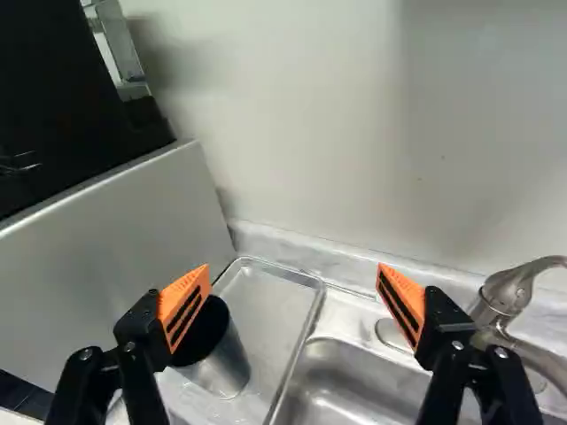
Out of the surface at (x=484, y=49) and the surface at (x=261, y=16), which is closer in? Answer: surface at (x=484, y=49)
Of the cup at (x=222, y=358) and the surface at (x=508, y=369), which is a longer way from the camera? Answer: cup at (x=222, y=358)
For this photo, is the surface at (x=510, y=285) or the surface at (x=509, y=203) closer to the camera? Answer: surface at (x=510, y=285)
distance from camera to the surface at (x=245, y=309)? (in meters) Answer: 0.459
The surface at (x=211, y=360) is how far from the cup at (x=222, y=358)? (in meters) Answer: 0.021
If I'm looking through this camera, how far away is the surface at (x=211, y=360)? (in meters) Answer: 0.240
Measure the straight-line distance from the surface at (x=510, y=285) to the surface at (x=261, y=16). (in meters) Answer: 0.469
